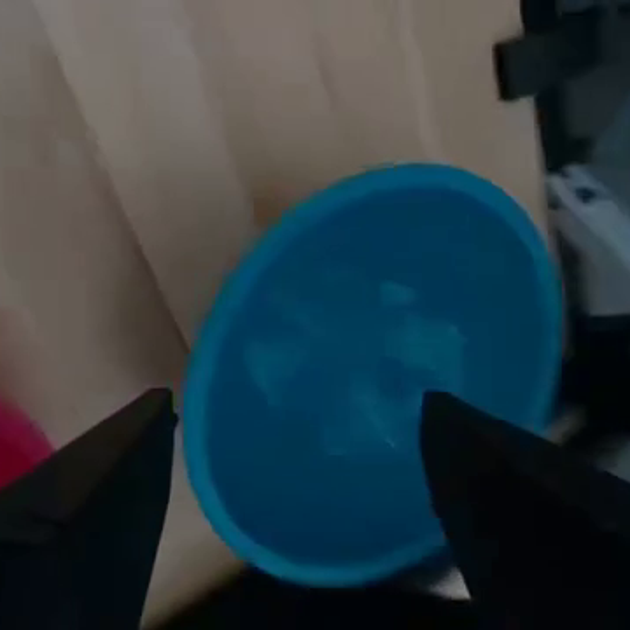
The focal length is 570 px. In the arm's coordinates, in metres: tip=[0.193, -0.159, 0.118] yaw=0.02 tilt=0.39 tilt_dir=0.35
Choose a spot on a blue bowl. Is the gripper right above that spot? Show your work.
Blue bowl: pixel (387, 300)
Going straight down, the gripper lands at: (211, 338)
Gap right in the picture ≈ 0.088 m
Gap up in the picture ≈ -0.002 m
Picture right, in the arm's axes = (cos(yaw), sin(yaw)) = (cos(0.02), sin(0.02)) = (1.000, 0.020)
Picture up, in the arm's axes = (-sin(yaw), cos(yaw)) = (-0.020, 1.000)
Move = gap right × picture right + gap up × picture up = 0.088 × (1.000, 0.020) + (-0.002) × (-0.020, 1.000) = (0.088, 0.000) m
New position = tip + move = (0.193, -0.159) + (0.088, 0.000) = (0.281, -0.159) m
Distance to move = √(0.088² + 0.000²) = 0.088 m
Lined up (within 0.02 m)? 0.088 ≥ 0.02, so no
